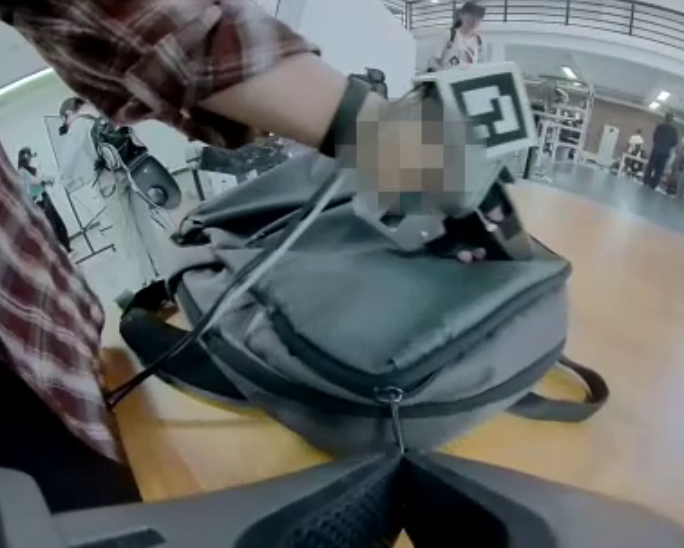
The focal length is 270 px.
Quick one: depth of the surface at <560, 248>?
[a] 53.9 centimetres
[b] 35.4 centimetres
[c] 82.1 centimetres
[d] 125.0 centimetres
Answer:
b
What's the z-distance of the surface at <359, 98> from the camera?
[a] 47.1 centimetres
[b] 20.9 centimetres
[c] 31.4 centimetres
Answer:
b
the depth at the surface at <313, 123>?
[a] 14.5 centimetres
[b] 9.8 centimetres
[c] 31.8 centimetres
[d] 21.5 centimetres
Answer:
d
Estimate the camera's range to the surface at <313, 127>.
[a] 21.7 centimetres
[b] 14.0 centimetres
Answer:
a
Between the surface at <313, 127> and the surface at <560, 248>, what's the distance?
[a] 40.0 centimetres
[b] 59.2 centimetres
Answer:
a
